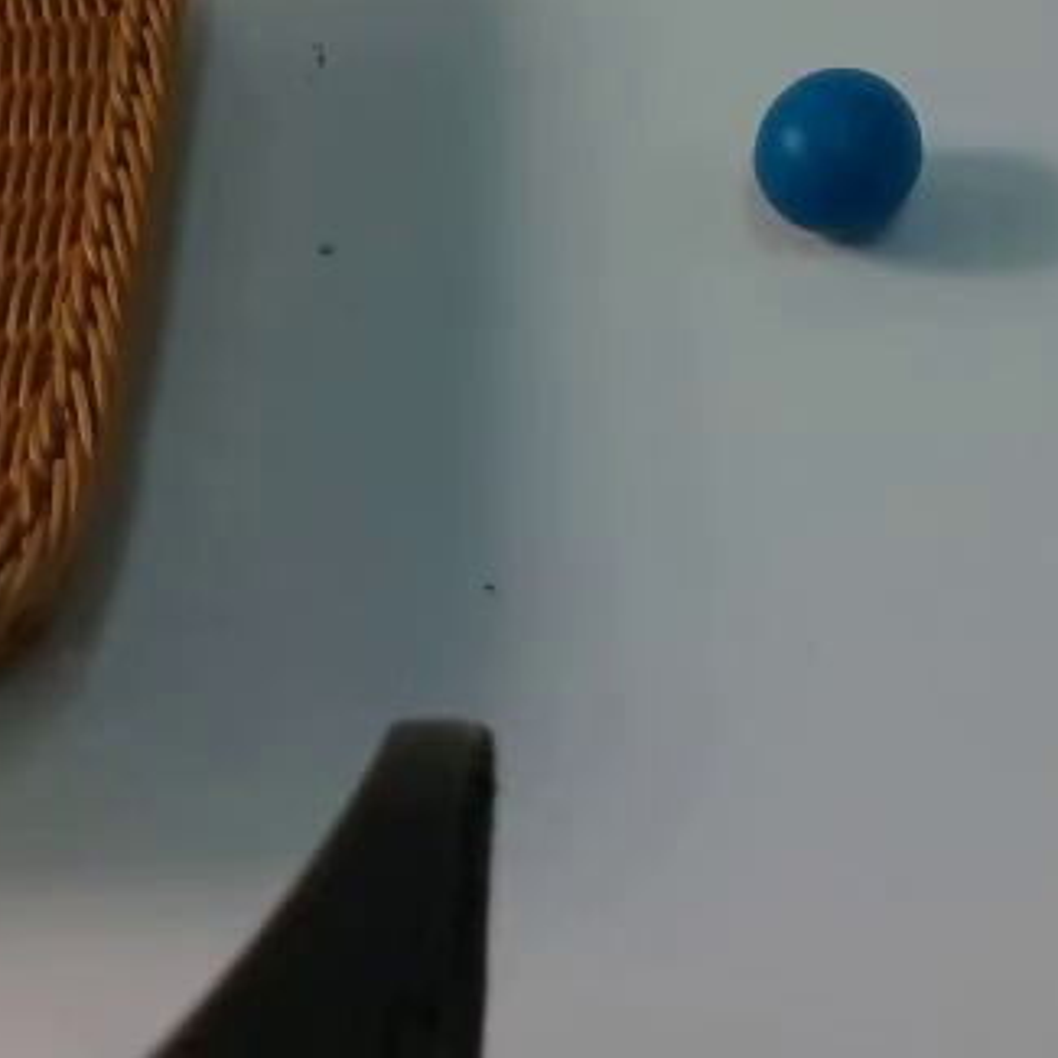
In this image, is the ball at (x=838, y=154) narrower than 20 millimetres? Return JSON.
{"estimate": false}
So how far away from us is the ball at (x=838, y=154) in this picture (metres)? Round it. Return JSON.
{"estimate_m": 0.48}
